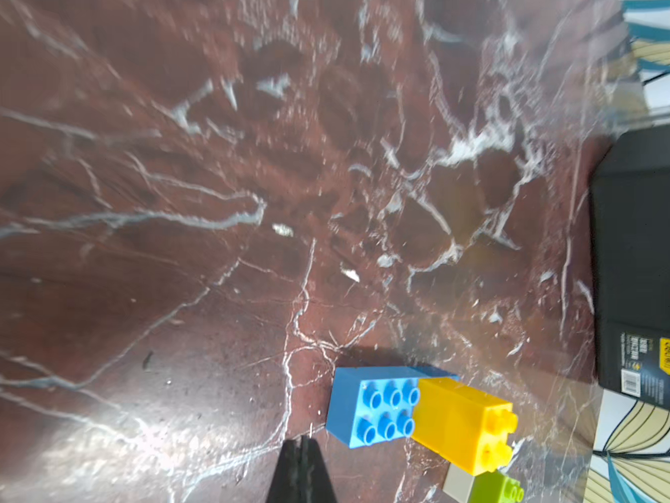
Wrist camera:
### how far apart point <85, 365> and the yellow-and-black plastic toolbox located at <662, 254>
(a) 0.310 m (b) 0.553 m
b

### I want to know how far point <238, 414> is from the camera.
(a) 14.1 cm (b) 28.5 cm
a

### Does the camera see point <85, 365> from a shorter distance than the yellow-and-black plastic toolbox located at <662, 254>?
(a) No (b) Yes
b

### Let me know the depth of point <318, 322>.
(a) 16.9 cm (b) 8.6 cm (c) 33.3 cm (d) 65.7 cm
a

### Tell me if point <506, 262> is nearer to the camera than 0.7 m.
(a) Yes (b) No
a

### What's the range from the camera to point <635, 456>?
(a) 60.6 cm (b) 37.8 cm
a

